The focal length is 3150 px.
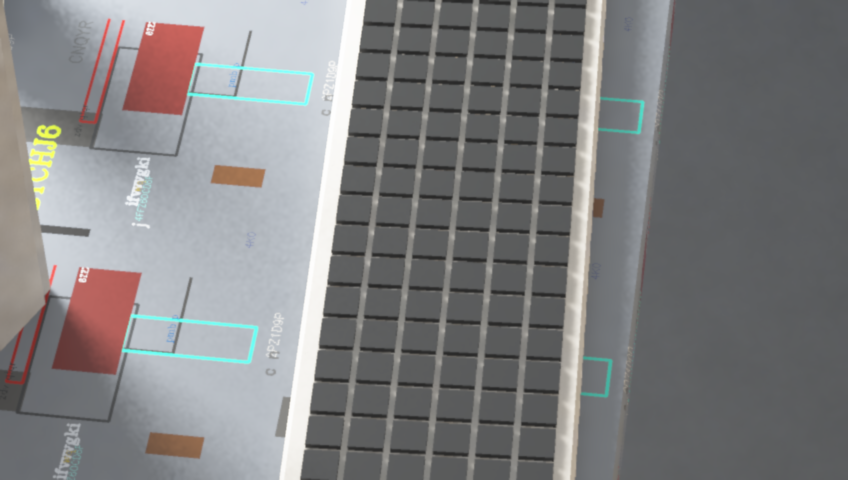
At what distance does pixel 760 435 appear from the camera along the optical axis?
2357mm

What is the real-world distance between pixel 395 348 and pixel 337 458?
7.0cm

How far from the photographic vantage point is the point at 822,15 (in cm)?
264.8

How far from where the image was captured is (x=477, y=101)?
1537mm

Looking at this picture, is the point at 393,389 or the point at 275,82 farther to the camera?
the point at 275,82

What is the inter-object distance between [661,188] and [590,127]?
1.000 meters

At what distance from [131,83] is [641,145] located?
25.6cm

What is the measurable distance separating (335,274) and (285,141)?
10.6 centimetres

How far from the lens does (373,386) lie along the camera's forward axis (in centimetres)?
142.1

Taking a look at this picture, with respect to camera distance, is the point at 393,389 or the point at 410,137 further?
the point at 410,137

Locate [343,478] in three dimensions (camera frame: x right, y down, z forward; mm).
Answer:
(-35, 105, 1388)

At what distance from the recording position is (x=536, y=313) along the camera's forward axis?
4.750ft

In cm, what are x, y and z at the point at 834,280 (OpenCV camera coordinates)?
(32.0, 3.2, 245.6)

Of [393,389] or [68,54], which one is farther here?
[68,54]

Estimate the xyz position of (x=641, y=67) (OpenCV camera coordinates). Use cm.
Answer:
(10.9, -8.6, 157.4)

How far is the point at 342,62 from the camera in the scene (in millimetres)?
1560

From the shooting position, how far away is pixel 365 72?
61.08 inches

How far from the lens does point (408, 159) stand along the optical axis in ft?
4.962

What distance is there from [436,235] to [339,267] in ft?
0.161

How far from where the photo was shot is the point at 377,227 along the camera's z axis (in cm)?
148.4

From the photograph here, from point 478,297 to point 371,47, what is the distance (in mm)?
171
